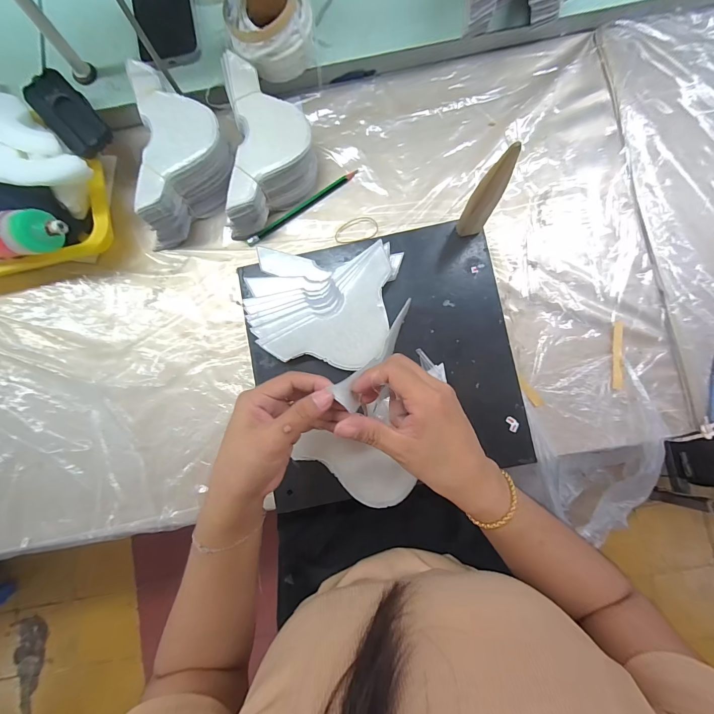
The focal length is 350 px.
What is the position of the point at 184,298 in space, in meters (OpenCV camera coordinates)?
(-0.223, -0.075, 0.452)

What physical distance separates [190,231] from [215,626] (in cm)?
43.7

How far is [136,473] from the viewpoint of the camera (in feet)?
1.42

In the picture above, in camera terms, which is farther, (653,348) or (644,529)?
(644,529)

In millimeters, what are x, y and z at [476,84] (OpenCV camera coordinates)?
(155, -354, 454)

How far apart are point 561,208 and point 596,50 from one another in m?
0.21

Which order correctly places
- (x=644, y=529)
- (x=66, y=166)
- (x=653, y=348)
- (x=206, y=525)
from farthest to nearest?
(x=644, y=529) > (x=653, y=348) > (x=66, y=166) > (x=206, y=525)

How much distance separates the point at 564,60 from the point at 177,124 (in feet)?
1.58

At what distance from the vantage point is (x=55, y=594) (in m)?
1.14

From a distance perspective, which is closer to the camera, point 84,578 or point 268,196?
point 268,196

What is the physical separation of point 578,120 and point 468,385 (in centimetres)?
36.5

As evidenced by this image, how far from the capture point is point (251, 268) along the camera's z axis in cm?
43.4

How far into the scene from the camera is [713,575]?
1.07 meters

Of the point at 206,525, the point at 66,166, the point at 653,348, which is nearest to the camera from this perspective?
the point at 206,525

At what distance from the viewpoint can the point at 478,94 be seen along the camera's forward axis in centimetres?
45.4

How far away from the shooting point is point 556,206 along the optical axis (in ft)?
1.44

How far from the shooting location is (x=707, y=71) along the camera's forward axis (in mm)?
443

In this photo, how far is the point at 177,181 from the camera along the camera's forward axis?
1.304 ft

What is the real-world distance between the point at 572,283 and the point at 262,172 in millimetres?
398

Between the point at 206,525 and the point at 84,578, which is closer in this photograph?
the point at 206,525

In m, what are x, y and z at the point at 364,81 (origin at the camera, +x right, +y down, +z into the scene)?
(0.010, -0.364, 0.463)

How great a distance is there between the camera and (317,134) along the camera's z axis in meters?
0.46

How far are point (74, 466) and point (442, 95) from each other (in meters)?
0.66
